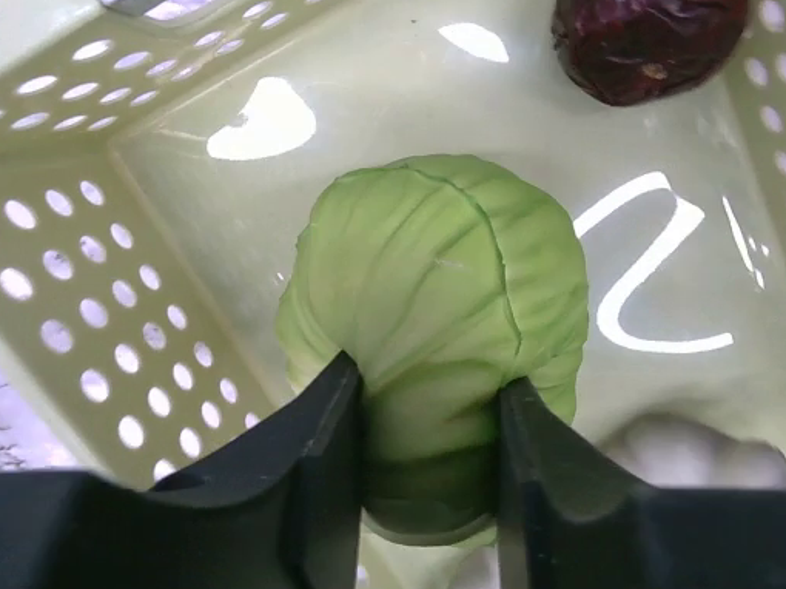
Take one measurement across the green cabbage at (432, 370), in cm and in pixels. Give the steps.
Actual size ≈ 8.4 cm
Edge pixels: (432, 156), (432, 543)
Size in the image = 543 − 156 = 387 px
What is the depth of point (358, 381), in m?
0.12
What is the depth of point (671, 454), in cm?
19.6
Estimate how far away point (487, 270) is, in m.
0.12
